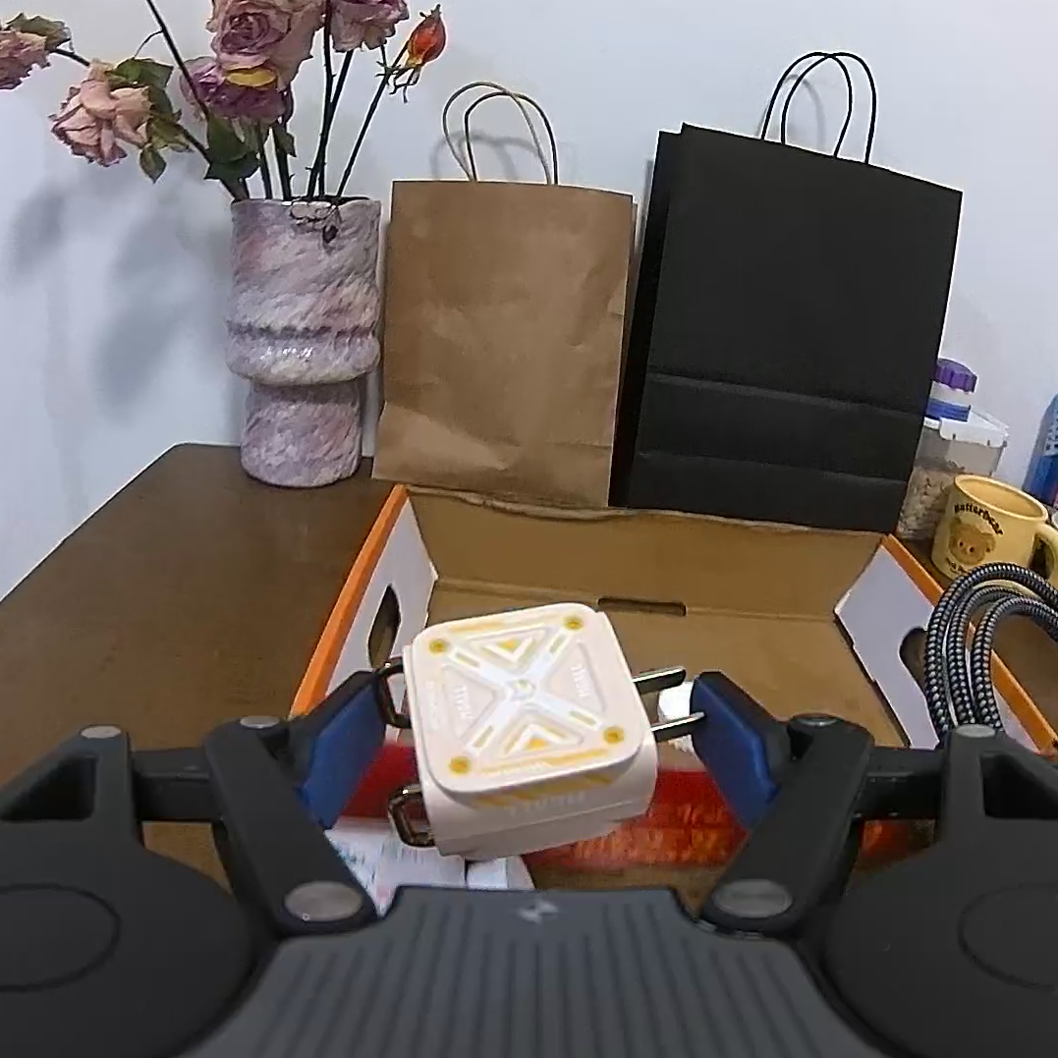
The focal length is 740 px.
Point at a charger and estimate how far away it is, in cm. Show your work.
Position in the image: (531, 724)
Edge pixels: (415, 749), (646, 710)
Size in the image = sqrt((646 - 415)^2 + (749 - 710)^2) = 234 px
Actual size: about 4.1 cm
Depth = focal length * actual size / size in the image = 740 * 4.1 / 234 = 13.0 cm
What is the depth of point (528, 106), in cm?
58.1
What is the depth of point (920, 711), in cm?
36.4
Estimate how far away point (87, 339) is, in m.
0.657
